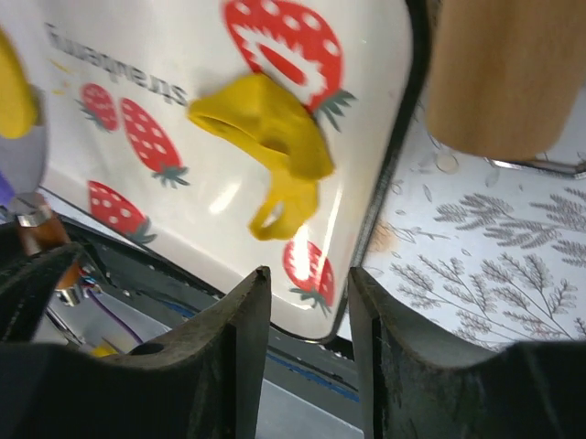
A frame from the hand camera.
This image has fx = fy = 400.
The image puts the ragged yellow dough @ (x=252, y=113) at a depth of 18.5 centimeters.
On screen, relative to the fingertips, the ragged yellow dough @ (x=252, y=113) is higher.
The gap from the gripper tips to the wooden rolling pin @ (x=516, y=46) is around 9.6 centimeters.
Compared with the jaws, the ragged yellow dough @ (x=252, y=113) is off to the left.
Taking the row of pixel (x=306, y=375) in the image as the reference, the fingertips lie above it.
